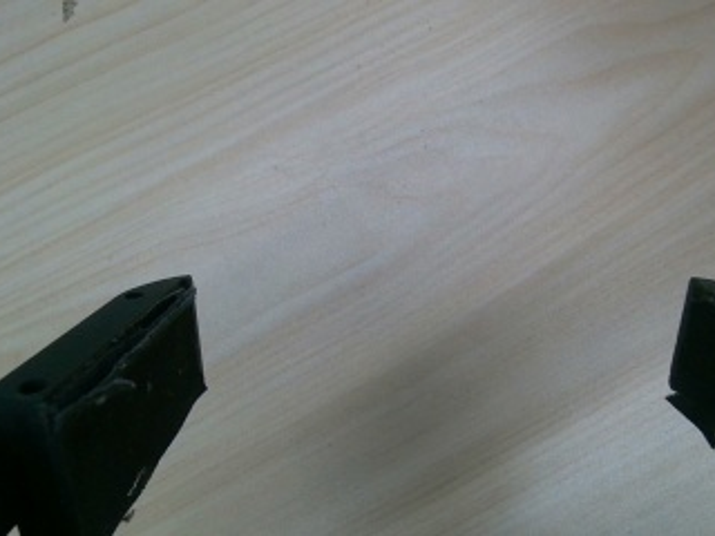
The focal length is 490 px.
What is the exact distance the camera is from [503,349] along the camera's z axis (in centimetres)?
14.7

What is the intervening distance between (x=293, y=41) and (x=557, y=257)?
12.3 centimetres

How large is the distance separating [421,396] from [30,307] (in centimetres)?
13.7

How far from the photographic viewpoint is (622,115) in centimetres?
15.6

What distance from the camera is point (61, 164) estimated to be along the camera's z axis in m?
0.185

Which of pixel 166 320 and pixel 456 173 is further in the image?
pixel 456 173

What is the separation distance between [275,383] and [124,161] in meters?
0.099

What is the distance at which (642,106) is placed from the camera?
15.6cm

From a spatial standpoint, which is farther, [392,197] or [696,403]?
[392,197]

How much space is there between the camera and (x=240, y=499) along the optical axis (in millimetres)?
149

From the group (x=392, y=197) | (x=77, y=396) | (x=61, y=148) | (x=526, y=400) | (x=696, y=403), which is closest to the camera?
(x=77, y=396)

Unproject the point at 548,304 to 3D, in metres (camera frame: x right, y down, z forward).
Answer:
(0.060, 0.011, 0.147)

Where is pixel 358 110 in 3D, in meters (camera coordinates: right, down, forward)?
(0.001, -0.056, 0.171)

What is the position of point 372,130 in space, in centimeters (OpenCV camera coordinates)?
(0.5, -4.8, 16.9)

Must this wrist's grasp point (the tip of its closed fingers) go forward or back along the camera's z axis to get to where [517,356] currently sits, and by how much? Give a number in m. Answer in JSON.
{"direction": "forward", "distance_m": 0.033}

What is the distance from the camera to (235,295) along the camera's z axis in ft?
0.537

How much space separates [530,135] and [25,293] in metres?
0.182

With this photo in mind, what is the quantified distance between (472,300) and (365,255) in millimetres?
38

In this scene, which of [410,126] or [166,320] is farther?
[410,126]

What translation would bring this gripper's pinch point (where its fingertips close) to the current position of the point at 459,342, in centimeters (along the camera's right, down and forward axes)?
(1.4, 1.6, 3.7)

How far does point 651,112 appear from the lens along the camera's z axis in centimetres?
15.5

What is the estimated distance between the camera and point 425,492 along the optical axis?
141mm

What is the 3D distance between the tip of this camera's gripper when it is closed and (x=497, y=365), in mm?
48

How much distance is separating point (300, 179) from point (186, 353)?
9.5cm

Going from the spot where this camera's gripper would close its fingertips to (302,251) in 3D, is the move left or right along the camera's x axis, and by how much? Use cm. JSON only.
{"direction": "left", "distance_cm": 3.5}

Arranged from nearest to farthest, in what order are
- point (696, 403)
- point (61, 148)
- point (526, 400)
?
1. point (696, 403)
2. point (526, 400)
3. point (61, 148)

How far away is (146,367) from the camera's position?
0.074 metres
